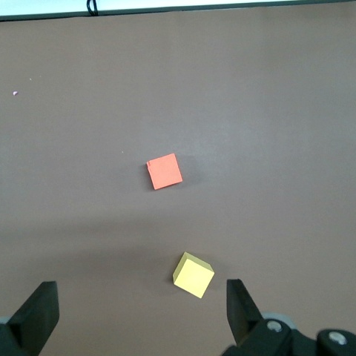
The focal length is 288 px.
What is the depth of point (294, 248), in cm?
64.1
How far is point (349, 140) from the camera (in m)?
0.641
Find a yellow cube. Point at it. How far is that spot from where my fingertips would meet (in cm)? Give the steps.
Where the fingertips would meet: pixel (142, 283), depth ≈ 16.4 cm
Yellow cube: pixel (194, 275), depth ≈ 58.0 cm
Ahead = object depth - fingertip depth = 58.0 - 16.4 = 41.6 cm
Right of the fingertips ≈ 7.6 cm
Down from the fingertips ≈ 13.5 cm
Straight-line distance = √(ahead² + right² + down²) = √(41.6² + 7.6² + 13.5²) = 44.4 cm
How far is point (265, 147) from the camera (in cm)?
63.9
